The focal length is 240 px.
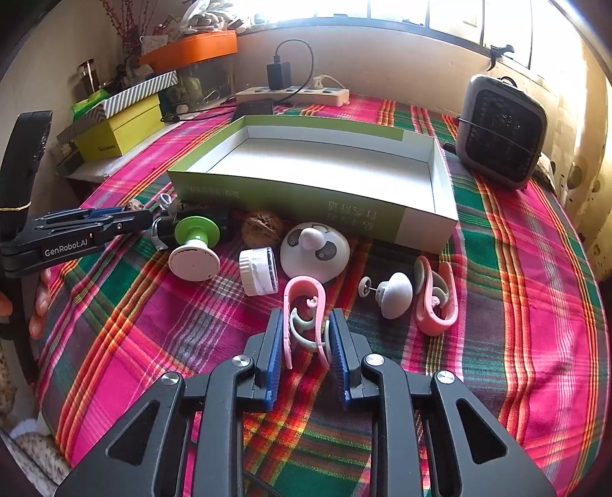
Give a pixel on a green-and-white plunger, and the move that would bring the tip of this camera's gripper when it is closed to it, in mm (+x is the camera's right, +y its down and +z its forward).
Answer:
(195,245), offset (-65, -43, -1)

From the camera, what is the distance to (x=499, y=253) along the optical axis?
0.494 ft

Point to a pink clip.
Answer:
[304, 280]

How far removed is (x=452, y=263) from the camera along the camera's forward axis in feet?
0.475

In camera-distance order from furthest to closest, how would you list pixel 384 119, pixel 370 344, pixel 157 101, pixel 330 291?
pixel 157 101 → pixel 384 119 → pixel 330 291 → pixel 370 344

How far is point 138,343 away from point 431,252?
0.699 feet

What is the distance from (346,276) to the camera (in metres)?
0.147

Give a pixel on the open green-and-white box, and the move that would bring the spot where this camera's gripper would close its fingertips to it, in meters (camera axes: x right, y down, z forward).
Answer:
(291,199), offset (-0.010, -0.077, 0.032)

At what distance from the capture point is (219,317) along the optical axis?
133 millimetres

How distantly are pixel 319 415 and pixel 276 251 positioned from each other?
0.355 ft

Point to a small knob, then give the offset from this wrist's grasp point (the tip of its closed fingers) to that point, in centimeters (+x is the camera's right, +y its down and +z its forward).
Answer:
[396,294], offset (4.6, -1.7, -1.5)

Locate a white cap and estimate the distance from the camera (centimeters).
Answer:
(258, 272), 12.4 centimeters

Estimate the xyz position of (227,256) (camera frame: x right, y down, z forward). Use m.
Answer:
(-0.055, 0.000, 0.162)

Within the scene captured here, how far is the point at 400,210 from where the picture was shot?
0.138 m

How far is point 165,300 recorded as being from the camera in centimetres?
14.0

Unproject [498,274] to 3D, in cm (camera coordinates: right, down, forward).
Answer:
(15.3, 1.4, 13.8)

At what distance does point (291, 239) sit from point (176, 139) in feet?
1.146

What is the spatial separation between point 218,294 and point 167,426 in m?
0.105

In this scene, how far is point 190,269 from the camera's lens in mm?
138

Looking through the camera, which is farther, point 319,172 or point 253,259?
point 319,172

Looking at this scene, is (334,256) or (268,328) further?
(334,256)

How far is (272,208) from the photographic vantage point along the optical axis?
175mm

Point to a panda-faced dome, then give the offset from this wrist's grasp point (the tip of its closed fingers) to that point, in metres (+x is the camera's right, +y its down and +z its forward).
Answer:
(314, 252), offset (0.005, -0.039, 0.008)
